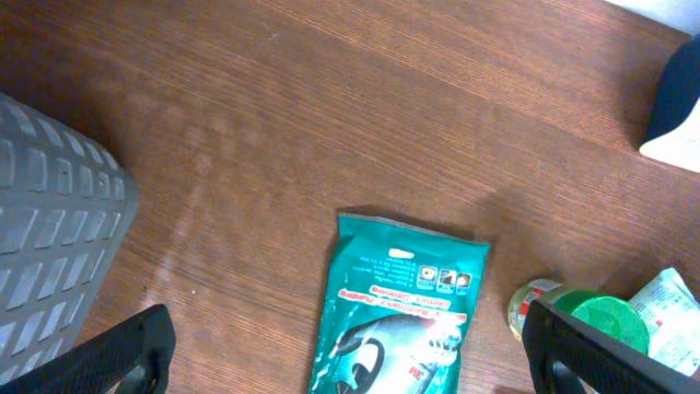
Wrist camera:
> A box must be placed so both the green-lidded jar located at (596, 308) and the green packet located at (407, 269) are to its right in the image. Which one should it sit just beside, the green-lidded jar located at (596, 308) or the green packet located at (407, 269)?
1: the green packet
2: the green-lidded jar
1
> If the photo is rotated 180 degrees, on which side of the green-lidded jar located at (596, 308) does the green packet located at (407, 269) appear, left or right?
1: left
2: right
2
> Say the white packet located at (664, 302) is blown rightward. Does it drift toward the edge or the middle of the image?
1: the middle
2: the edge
2
